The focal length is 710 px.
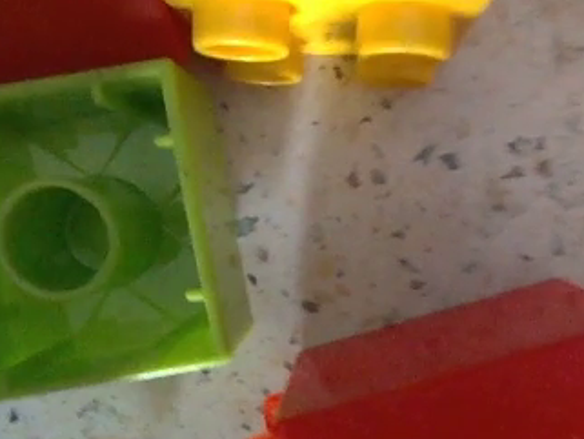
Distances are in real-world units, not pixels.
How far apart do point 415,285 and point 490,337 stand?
0.075 ft

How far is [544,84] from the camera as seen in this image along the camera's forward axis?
0.307 feet

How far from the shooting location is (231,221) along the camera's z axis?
0.093m

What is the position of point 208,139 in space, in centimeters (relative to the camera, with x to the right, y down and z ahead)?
(-0.9, -0.9, 8.6)

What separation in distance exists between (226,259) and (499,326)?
3.2 cm

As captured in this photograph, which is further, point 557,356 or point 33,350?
point 33,350

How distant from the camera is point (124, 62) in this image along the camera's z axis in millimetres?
79

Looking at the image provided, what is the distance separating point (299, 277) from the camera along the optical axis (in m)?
0.098

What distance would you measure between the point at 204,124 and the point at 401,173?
0.027 m

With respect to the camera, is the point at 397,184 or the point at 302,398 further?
the point at 397,184

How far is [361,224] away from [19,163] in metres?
0.043

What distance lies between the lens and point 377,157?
9.6 cm

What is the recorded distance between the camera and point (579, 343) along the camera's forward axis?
64 mm

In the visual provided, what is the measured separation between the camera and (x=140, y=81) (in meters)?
0.076

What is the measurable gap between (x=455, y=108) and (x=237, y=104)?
1.14 inches

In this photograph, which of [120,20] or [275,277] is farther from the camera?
[275,277]

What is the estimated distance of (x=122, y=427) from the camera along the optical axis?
0.101 m

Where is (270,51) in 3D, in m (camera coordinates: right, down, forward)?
(-0.002, -0.016, 0.072)

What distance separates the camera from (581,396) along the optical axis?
6.4cm

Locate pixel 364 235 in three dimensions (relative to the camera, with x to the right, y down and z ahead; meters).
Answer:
(0.010, 0.002, 0.097)

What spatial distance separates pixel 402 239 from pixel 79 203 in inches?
1.61
